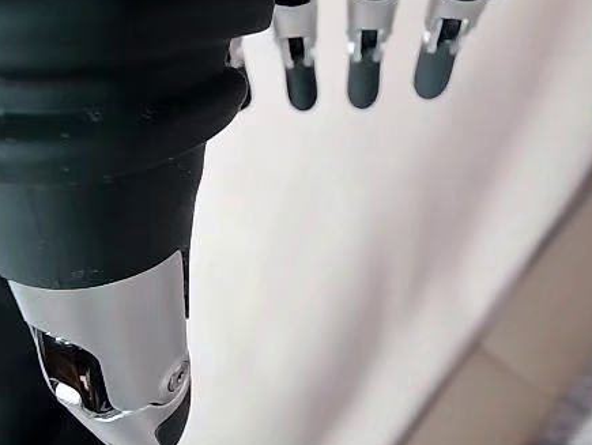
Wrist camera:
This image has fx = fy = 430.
The depth of the spot at [272, 391] is 0.352 m.
The distance from the spot at [545, 72] to the spot at [176, 285] is 0.362 m.
The camera sees the spot at [181, 260] at a depth of 0.076 m.
Between the spot at [350, 436] and the spot at [176, 285], the nearer to the camera turns out to be the spot at [176, 285].
As the crow flies, the spot at [350, 436] to the spot at [181, 260] is 0.361 m.
